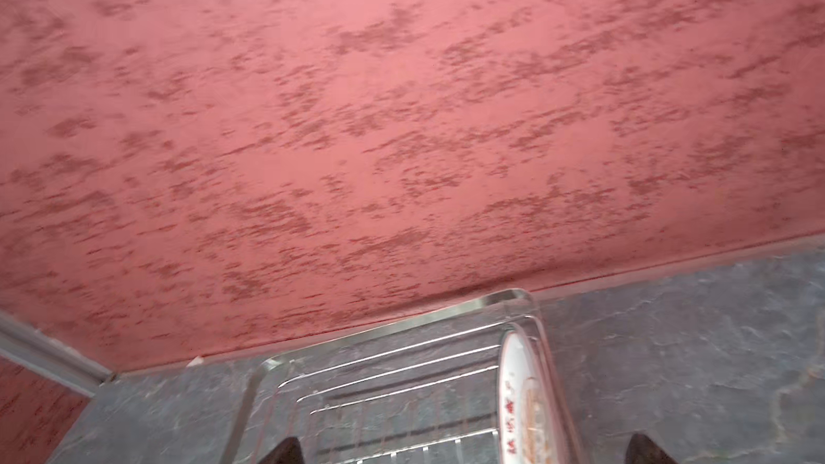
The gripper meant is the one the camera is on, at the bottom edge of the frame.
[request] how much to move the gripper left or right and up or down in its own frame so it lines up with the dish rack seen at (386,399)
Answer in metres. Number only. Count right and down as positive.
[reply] -0.085, 0.252
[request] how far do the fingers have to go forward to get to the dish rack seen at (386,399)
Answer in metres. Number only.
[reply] 0.254
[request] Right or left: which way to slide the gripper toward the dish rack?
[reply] left
